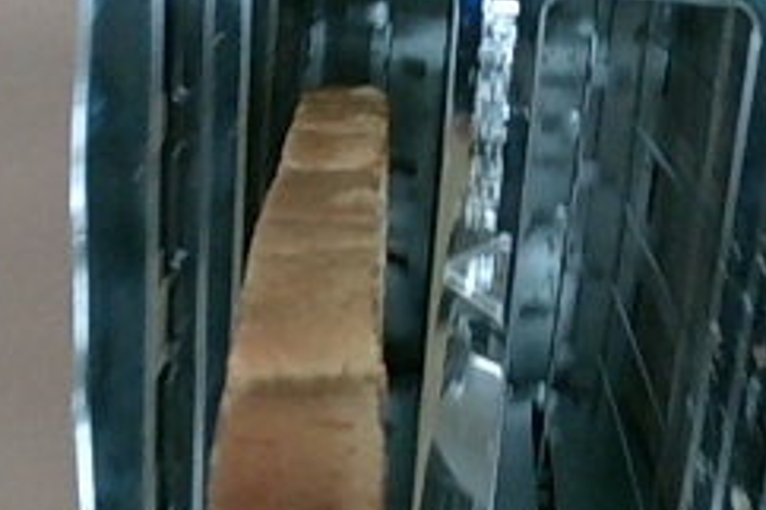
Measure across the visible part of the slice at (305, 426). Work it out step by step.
True size: about 1.8 cm
Edges: (216, 426), (384, 426)
Size in pixels = 384 - 216 = 168 px
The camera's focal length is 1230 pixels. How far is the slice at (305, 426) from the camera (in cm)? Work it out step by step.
Distance = focal length * true size / size in pixels = 1230 * 1.8 / 168 = 13.2 cm
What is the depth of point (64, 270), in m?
0.425
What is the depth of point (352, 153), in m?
0.198
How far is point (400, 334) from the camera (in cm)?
23.2
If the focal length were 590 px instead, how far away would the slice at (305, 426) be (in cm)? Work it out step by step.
Distance = focal length * true size / size in pixels = 590 * 1.8 / 168 = 6.3 cm
